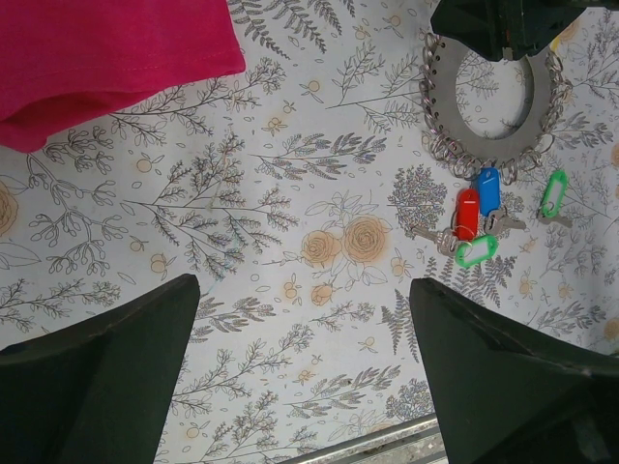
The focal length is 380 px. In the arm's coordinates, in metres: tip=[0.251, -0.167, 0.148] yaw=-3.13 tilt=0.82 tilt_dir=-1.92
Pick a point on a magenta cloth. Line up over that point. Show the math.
Magenta cloth: at (80, 60)
Where the gripper would land: (238, 240)
Gap right in the image ≈ -0.091 m
Gap up in the image ≈ 0.108 m
Image right, in the arm's axes = (cos(yaw), sin(yaw)) = (cos(-3.13), sin(-3.13)) = (-1.000, -0.012)
Image up, in the arm's axes = (-sin(yaw), cos(yaw)) = (0.012, -1.000)
Move = gap right * image right + gap up * image up = -0.091 * (-1.000, -0.012) + 0.108 * (0.012, -1.000) = (0.092, -0.107) m
Target = tip + move = (0.251, -0.167) + (0.092, -0.107) = (0.343, -0.274) m
Distance to move = sqrt(0.092^2 + (-0.107)^2) = 0.141 m
Lined up before the move (within 0.02 m)? 0.141 >= 0.02, so no
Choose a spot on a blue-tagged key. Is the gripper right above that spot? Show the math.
Blue-tagged key: at (488, 181)
Where the gripper would land: (238, 240)
Gap right in the image ≈ 0.224 m
Gap up in the image ≈ 0.047 m
Image right, in the arm's axes = (cos(yaw), sin(yaw)) = (cos(-3.13), sin(-3.13)) = (-1.000, -0.012)
Image up, in the arm's axes = (-sin(yaw), cos(yaw)) = (0.012, -1.000)
Move = gap right * image right + gap up * image up = 0.224 * (-1.000, -0.012) + 0.047 * (0.012, -1.000) = (-0.223, -0.050) m
Target = tip + move = (0.251, -0.167) + (-0.223, -0.050) = (0.028, -0.217) m
Distance to move = sqrt((-0.223)^2 + (-0.050)^2) = 0.229 m
Lined up (within 0.02 m)? 0.229 >= 0.02, so no
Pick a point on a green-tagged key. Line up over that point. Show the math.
Green-tagged key: at (482, 248)
Where the gripper would land: (238, 240)
Gap right in the image ≈ 0.228 m
Gap up in the image ≈ -0.017 m
Image right, in the arm's axes = (cos(yaw), sin(yaw)) = (cos(-3.13), sin(-3.13)) = (-1.000, -0.012)
Image up, in the arm's axes = (-sin(yaw), cos(yaw)) = (0.012, -1.000)
Move = gap right * image right + gap up * image up = 0.228 * (-1.000, -0.012) + (-0.017) * (0.012, -1.000) = (-0.228, 0.014) m
Target = tip + move = (0.251, -0.167) + (-0.228, 0.014) = (0.023, -0.153) m
Distance to move = sqrt((-0.228)^2 + 0.014^2) = 0.228 m
Lined up before the move (within 0.02 m)? 0.228 >= 0.02, so no
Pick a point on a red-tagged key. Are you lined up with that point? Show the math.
Red-tagged key: at (467, 213)
Where the gripper would land: (238, 240)
Gap right in the image ≈ 0.205 m
Gap up in the image ≈ 0.019 m
Image right, in the arm's axes = (cos(yaw), sin(yaw)) = (cos(-3.13), sin(-3.13)) = (-1.000, -0.012)
Image up, in the arm's axes = (-sin(yaw), cos(yaw)) = (0.012, -1.000)
Move = gap right * image right + gap up * image up = 0.205 * (-1.000, -0.012) + 0.019 * (0.012, -1.000) = (-0.205, -0.021) m
Target = tip + move = (0.251, -0.167) + (-0.205, -0.021) = (0.046, -0.188) m
Distance to move = sqrt((-0.205)^2 + (-0.021)^2) = 0.206 m
Lined up (within 0.02 m)? 0.206 >= 0.02, so no
